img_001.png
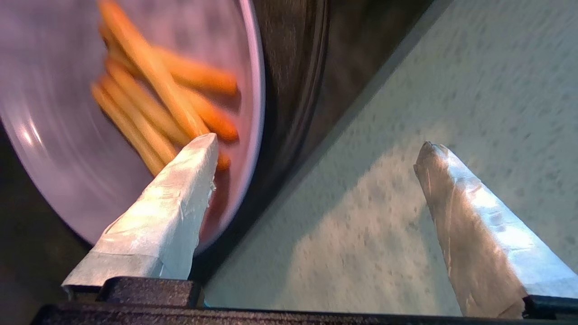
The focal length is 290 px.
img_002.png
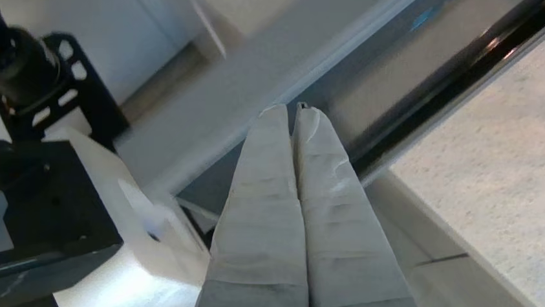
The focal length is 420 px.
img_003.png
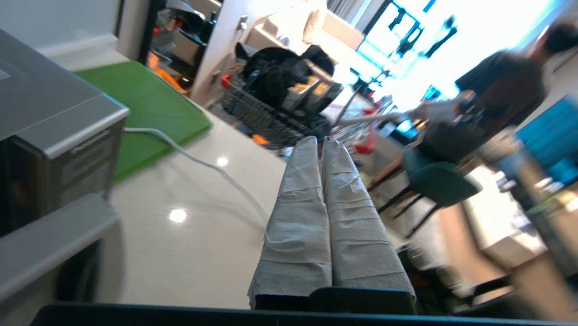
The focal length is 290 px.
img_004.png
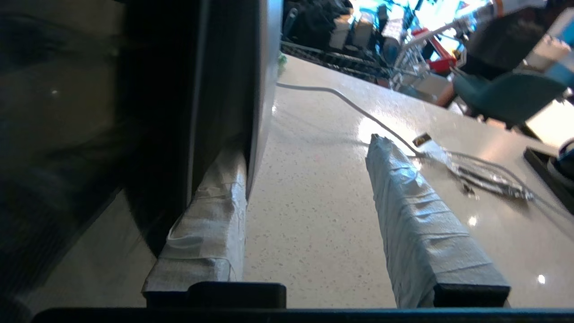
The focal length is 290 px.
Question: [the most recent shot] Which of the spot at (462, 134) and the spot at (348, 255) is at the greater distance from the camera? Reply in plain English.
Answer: It would be the spot at (462, 134).

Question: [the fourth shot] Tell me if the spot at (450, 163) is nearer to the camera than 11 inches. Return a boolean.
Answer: False

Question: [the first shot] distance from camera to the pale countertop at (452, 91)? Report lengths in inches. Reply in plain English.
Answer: I'd estimate 5.7 inches.

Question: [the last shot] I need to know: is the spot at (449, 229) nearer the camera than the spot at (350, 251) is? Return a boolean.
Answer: True

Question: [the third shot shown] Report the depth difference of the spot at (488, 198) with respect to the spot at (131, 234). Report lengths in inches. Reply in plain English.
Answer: 102.5 inches farther.

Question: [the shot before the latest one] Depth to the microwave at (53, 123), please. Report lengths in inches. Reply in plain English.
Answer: Roughly 10.9 inches.

